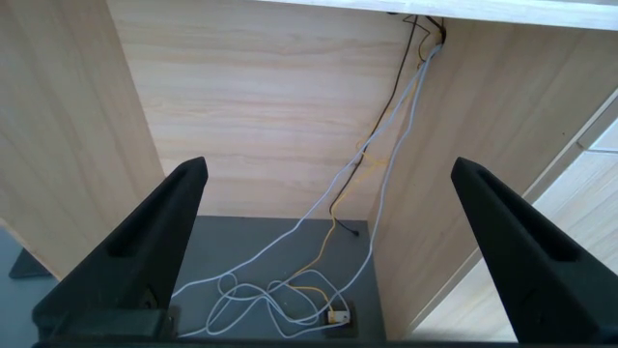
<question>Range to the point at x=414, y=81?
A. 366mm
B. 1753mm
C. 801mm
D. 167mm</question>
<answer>C</answer>
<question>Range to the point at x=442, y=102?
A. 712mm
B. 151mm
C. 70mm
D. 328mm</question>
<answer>A</answer>
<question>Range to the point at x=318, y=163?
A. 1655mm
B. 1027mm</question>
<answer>B</answer>
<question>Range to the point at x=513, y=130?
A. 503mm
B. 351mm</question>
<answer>A</answer>
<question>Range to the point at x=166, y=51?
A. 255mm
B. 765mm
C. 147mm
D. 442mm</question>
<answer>B</answer>
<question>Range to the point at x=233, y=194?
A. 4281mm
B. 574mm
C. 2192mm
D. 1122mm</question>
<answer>D</answer>
